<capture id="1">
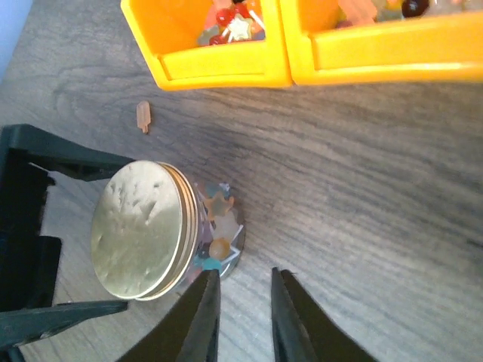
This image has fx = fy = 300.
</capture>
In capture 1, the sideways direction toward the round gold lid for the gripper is left.
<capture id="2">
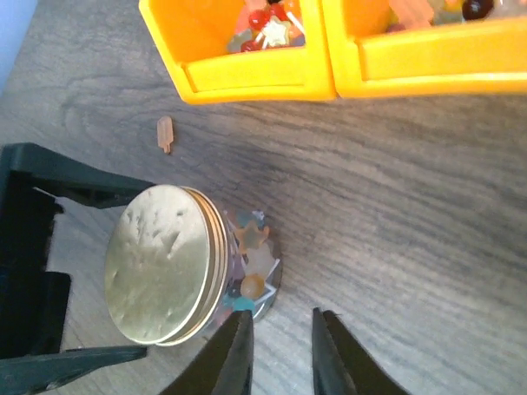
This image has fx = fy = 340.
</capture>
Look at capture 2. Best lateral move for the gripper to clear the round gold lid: right.
